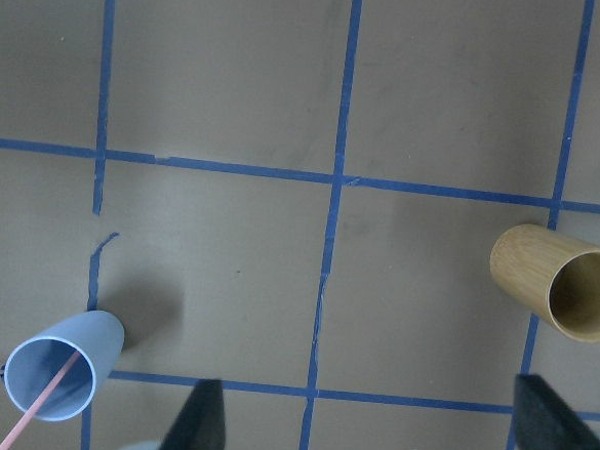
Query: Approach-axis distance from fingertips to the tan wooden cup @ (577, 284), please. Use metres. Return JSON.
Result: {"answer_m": 0.315}
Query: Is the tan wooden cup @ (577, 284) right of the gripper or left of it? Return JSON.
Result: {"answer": "right"}
